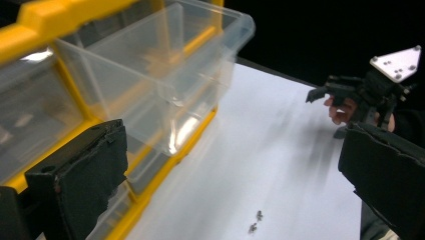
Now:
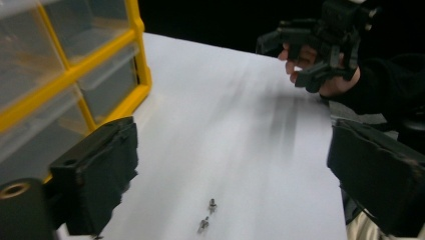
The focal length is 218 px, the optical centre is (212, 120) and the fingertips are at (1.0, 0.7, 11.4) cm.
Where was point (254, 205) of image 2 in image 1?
[290, 220]
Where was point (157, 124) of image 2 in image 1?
[220, 145]
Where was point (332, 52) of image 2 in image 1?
[369, 112]
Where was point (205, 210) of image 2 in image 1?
[254, 218]
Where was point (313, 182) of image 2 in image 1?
[338, 210]
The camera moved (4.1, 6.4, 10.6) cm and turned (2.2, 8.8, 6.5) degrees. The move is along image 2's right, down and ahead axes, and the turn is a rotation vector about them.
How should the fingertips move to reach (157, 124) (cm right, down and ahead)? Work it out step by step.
Match in image 1: (220, 145)
Lens distortion: small
Without the rotation = (220, 145) rotated by (-2.2, -8.8, -6.5) degrees = (190, 155)
Disparity in x = 190 − 157 = 33 px
Pixels from centre = 190 − 212 = -22 px
Depth = (focal length × move right − pixels from centre × move ahead) / disparity = (218 × 4.1 − (-22) × 10.6) / 33 = (893.8 − (-233.2)) / 33 = 1127 / 33 = 34.2 cm
Right of the camera = (x − centre x) × depth / focal length = (157 − 212) × 34.2 / 218 = -8.6 cm
Down from the camera = (y − centre y) × depth / focal length = (124 − 120) × 34.2 / 218 = 0.6 cm
From the fingertips = (right, down, depth) − fingertips = (-8.6, 0.6, 34.2) − (1.0, 0.7, 11.4) = (-9.6, -0.1, 22.8) cm
Is that point where the fingertips would close? no
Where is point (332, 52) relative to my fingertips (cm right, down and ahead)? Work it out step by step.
Match in image 1: (369, 112)
Lens distortion: small
Without the rotation = (369, 112) rotated by (-2.2, -8.8, -6.5) degrees = (321, 106)
Disparity in y = 106 − 52 = 54 px
Pixels from centre = 106 − 120 = -14 px
Depth = (focal length × move down − pixels from centre × move ahead) / disparity = (218 × 6.4 − (-14) × 10.6) / 54 = (1395.2 − (-148.4)) / 54 = 1543.6 / 54 = 28.6 cm
Right of the camera = (x − centre x) × depth / focal length = (332 − 212) × 28.6 / 218 = 15.7 cm
Down from the camera = (y − centre y) × depth / focal length = (52 − 120) × 28.6 / 218 = -8.9 cm
From the fingertips = (right, down, depth) − fingertips = (15.7, -8.9, 28.6) − (1.0, 0.7, 11.4) = (14.7, -9.6, 17.2) cm
Is that point where the fingertips would close? no
